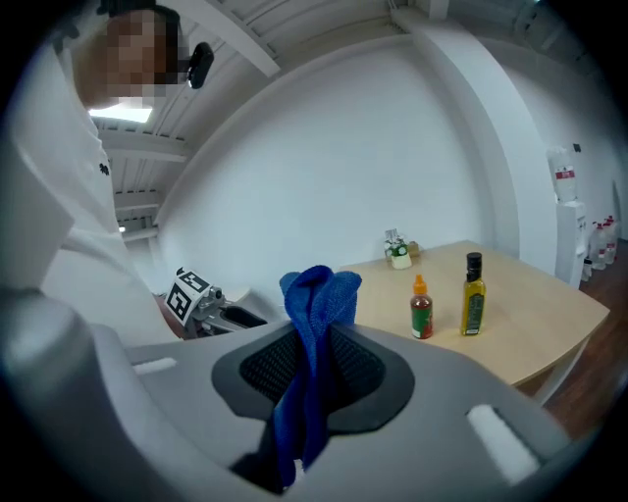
Which is nearer in depth, the point at column 414, row 268 or the point at column 429, row 241?
point at column 414, row 268
Depth-wise, which is further back, the point at column 349, row 266 or the point at column 243, row 276?
point at column 243, row 276
Determine the distance from the point at column 414, row 268 to the point at column 429, row 241. [m] Number only.
0.375
i need the depth for the point at column 336, row 250
[m] Number only.
1.192
